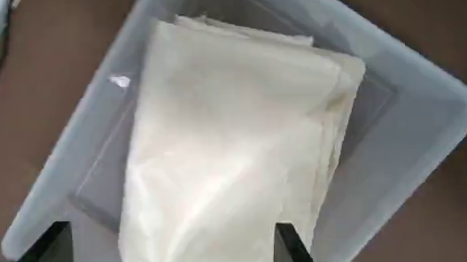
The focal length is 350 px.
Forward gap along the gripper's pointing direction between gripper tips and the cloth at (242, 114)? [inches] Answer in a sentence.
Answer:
Along the tool axis, the cloth at (242, 114) sits beyond the tool tip by 5.2 inches.
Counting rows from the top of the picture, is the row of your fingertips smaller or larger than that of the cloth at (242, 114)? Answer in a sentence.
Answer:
The row number is larger for the fingertips.
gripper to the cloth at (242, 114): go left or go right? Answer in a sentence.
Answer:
In this image, the cloth at (242, 114) sits on the gripper's right.
